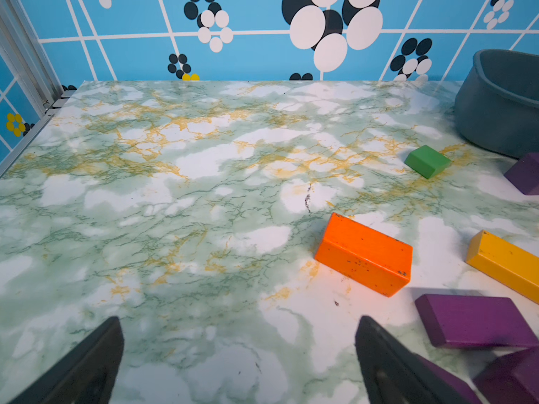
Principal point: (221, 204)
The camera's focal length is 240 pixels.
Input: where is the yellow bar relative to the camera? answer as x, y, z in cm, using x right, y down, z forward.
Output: (21.1, 5.2, 18.2)
